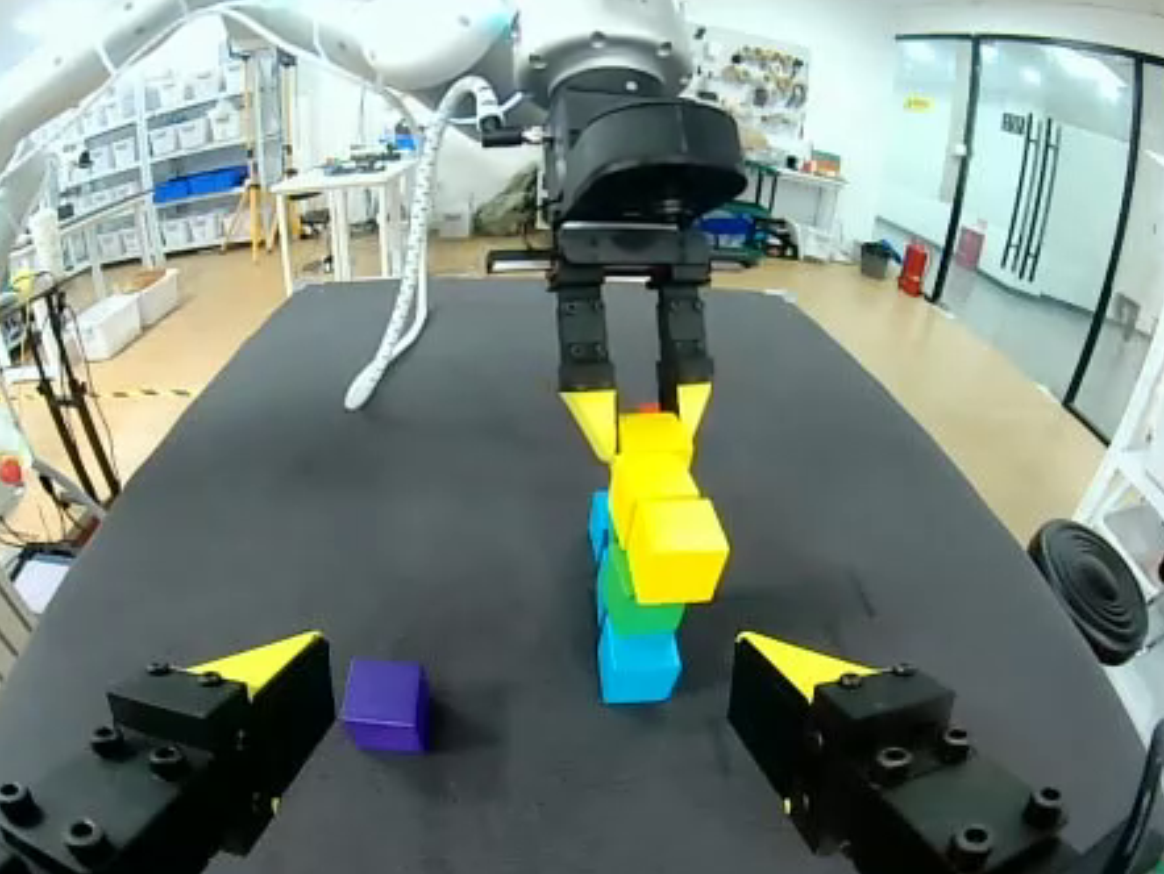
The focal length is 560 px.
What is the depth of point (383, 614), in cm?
26.6
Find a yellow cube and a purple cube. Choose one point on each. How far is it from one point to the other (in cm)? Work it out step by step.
Yellow cube: pixel (678, 543), depth ≈ 19.4 cm
Purple cube: pixel (385, 709), depth ≈ 19.1 cm
Offset in the image plane ≈ 12.8 cm
Depth offset = 19.4 - 19.1 = 0.3 cm
Total distance = √(offset in the image plane² + depth offset²) = √(12.8² + 0.3²) = 12.8 cm
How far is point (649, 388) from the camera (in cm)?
47.6
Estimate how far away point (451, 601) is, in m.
0.277
